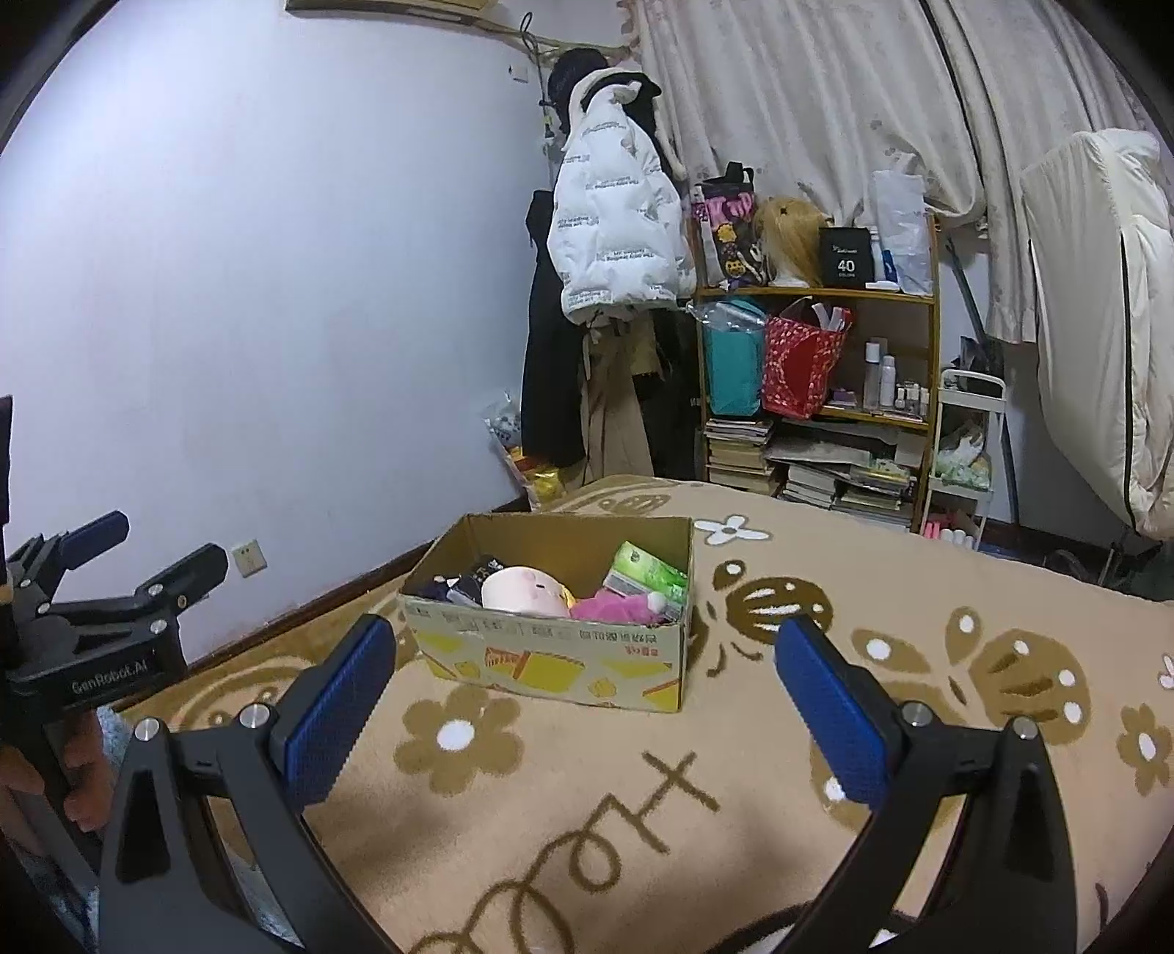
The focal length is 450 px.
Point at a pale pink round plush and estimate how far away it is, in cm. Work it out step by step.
Location: (527, 591)
Edge pixels: (482, 586), (562, 594)
Size in pixels = √((562 - 482)² + (594 - 586)²) = 80 px
True size ≈ 6.8 cm
Distance from the camera = focal length · true size / size in pixels = 450 · 6.8 / 80 = 38.2 cm
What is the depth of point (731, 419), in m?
1.271
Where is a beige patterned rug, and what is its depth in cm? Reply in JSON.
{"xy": [486, 823], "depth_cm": 26.2}
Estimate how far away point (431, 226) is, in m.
1.172
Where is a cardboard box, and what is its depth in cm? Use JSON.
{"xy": [593, 664], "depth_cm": 33.9}
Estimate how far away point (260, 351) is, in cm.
92.0
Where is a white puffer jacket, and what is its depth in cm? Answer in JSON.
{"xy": [617, 243], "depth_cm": 97.7}
